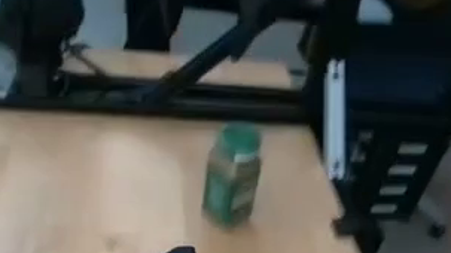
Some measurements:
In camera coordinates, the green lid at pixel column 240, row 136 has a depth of 0.486 metres.
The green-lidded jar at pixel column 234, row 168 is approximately 0.052 metres in width.
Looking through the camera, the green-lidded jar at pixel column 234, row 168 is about 0.484 metres away.
